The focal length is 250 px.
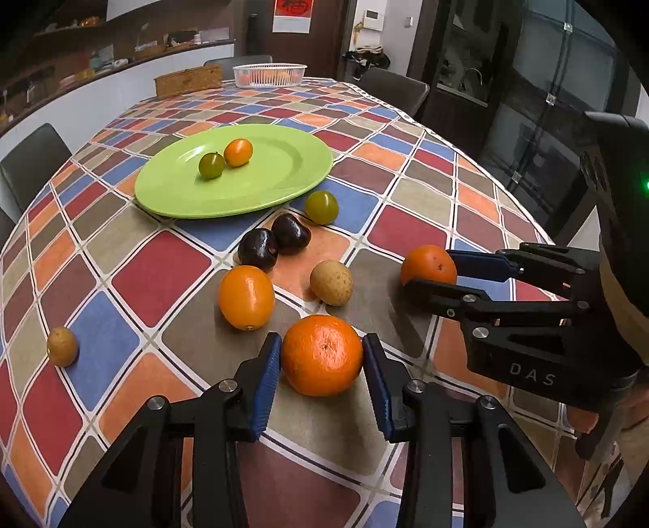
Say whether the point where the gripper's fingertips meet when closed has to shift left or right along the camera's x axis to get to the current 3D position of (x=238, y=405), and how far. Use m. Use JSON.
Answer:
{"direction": "left", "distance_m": 0.027}

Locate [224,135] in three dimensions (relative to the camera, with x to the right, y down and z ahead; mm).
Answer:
(-133, -193, 284)

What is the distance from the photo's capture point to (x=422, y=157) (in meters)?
0.34

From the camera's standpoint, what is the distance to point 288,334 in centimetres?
11.0

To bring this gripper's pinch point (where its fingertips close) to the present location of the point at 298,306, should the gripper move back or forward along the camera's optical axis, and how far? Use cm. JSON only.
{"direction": "forward", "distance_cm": 2.4}

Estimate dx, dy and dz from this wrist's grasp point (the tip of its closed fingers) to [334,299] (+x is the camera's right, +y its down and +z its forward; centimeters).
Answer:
(0.8, -2.1, 1.5)

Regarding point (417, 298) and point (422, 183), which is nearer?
point (417, 298)

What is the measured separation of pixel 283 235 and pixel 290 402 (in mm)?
106

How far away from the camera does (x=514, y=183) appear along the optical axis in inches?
37.75

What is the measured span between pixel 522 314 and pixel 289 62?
2.52m

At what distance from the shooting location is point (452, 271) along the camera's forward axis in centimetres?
14.8

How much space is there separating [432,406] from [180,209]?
206 mm

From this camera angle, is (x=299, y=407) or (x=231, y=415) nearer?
(x=231, y=415)

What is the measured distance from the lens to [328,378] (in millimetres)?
97

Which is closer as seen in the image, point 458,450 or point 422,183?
point 458,450

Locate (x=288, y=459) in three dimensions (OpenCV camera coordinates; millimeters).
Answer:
(-16, 90, 98)

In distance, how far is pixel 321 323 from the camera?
0.363 feet

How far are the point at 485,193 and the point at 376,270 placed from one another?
0.910 feet

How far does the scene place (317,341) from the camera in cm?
10.3

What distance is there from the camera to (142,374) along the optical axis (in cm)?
11.1

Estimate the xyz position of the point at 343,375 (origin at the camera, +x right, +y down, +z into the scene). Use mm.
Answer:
(9, 42, 99)

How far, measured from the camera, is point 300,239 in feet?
0.56

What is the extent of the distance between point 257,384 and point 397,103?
2.515 feet

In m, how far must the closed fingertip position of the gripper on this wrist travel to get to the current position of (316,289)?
0.03

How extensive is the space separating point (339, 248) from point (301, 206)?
0.193 feet

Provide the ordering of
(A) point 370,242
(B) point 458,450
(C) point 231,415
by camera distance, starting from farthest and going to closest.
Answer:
(A) point 370,242 > (B) point 458,450 > (C) point 231,415

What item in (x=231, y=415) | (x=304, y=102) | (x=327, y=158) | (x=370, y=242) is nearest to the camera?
(x=231, y=415)
